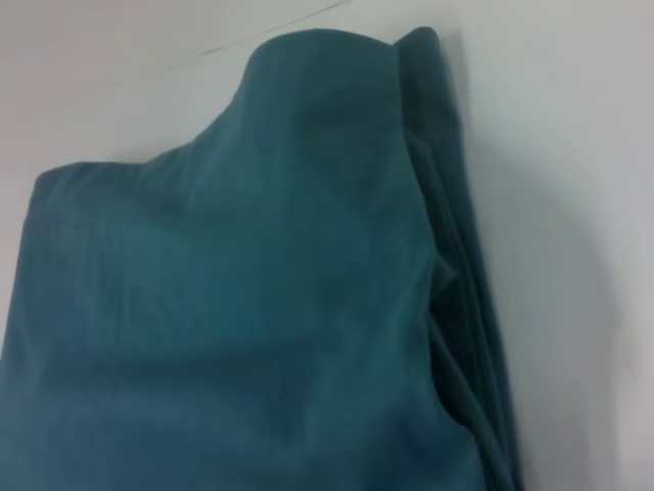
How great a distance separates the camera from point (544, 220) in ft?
0.79

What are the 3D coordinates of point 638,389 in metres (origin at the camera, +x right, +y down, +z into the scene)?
(0.099, 0.046, 0.202)

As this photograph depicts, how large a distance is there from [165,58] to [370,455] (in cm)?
30.9

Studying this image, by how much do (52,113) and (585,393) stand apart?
0.42 m

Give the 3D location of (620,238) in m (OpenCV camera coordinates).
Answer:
(0.103, -0.003, 0.224)

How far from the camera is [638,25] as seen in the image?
0.821 ft

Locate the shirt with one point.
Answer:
(266, 307)

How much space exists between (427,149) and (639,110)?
8.1 cm

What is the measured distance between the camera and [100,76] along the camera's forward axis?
0.45m

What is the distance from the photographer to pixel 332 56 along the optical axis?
250 millimetres

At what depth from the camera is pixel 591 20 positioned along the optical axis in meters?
0.26

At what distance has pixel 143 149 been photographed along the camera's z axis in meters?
0.39

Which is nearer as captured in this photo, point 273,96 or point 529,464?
point 529,464

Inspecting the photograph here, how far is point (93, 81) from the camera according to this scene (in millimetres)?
455

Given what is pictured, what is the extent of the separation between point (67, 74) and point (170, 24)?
0.10m

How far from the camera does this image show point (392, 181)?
0.781 ft

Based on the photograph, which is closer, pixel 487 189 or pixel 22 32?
pixel 487 189

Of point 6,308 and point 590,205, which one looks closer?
point 590,205
